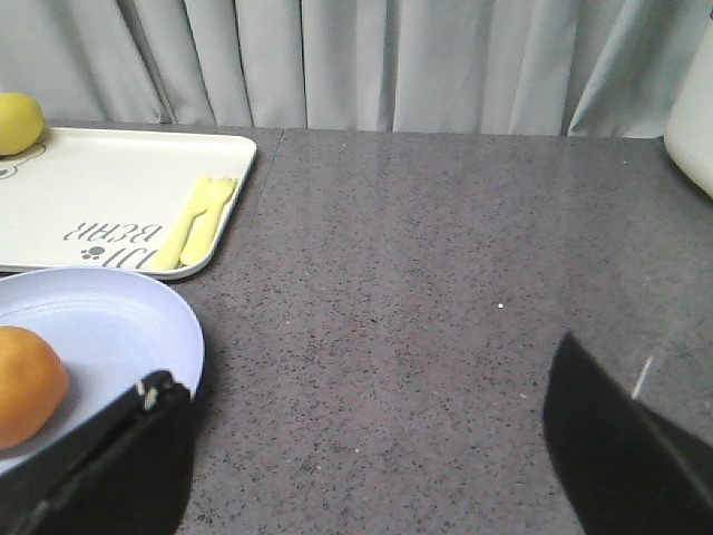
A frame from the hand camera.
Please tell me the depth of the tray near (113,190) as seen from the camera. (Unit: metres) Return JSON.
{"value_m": 0.582}
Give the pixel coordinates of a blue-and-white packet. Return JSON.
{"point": null}
